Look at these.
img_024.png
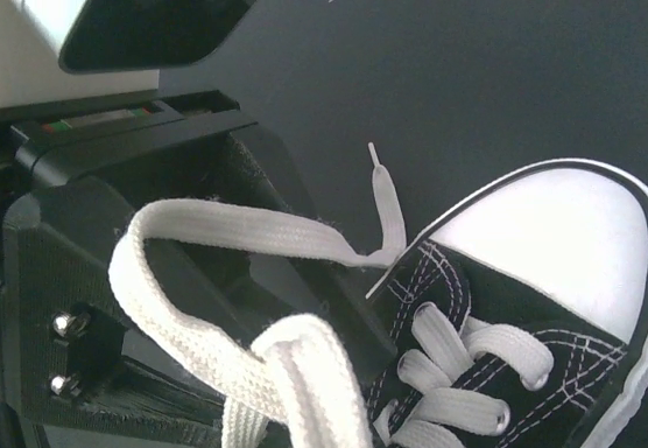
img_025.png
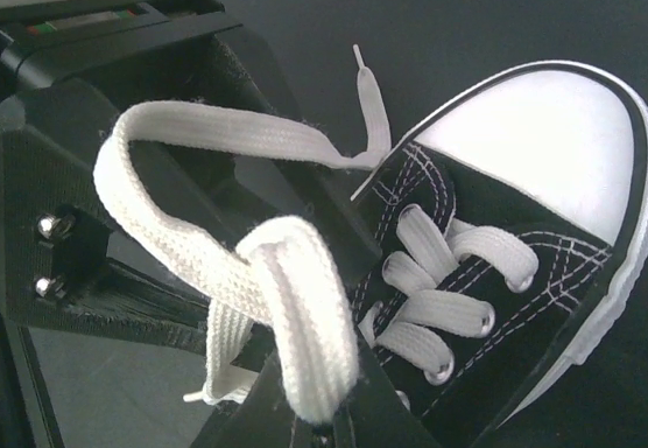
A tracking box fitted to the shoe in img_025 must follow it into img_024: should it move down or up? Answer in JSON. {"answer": "down"}
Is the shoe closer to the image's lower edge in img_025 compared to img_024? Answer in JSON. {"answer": "no"}
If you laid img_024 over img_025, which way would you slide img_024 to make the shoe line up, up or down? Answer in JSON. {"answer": "up"}
